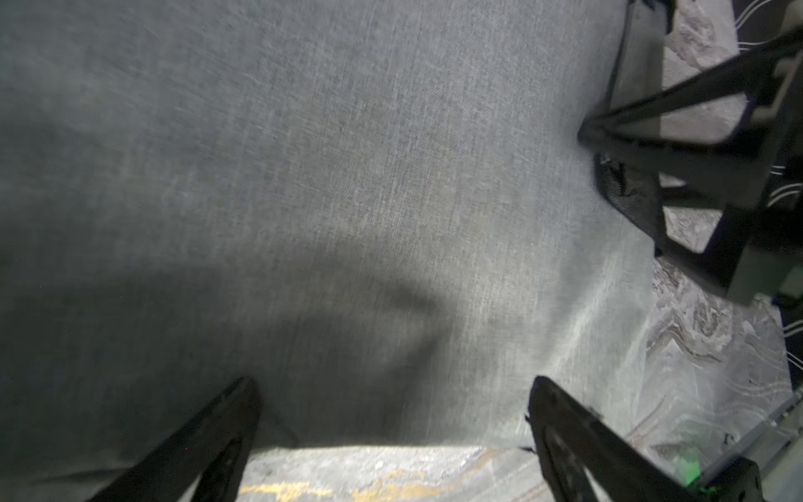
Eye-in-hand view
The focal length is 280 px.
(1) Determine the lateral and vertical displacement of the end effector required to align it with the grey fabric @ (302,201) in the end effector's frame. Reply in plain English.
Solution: To line the gripper up with the grey fabric @ (302,201) in its own frame, it should move 36mm to the left and 53mm up.
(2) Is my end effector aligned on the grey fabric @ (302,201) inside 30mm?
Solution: No
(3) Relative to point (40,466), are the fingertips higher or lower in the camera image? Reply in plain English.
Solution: In the camera image, the fingertips appear higher than point (40,466).
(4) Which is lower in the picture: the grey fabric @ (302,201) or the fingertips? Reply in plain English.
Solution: In the picture, the fingertips appear lower than the grey fabric @ (302,201).
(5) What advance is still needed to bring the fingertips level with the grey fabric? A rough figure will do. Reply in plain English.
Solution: In the pointing direction, the distance still to close between the jaws and the grey fabric is 40mm.
